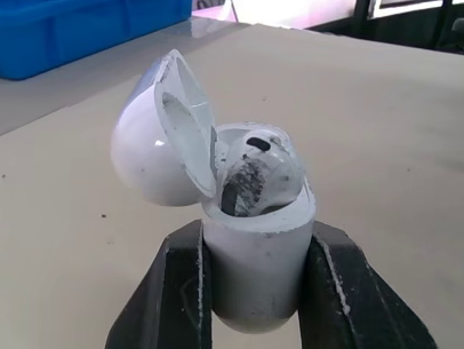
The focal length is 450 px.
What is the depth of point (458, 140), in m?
0.319
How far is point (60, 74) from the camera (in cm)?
41.3
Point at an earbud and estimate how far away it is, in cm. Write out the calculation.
Position in the image: (262, 180)
Edges: (261, 129), (261, 214)
Apparent span = 214 − 129 = 85 px
Real span ≈ 1.4 cm
Depth = focal length × real span ÷ apparent span = 450 × 1.4 ÷ 85 = 7.4 cm
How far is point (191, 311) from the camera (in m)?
0.064
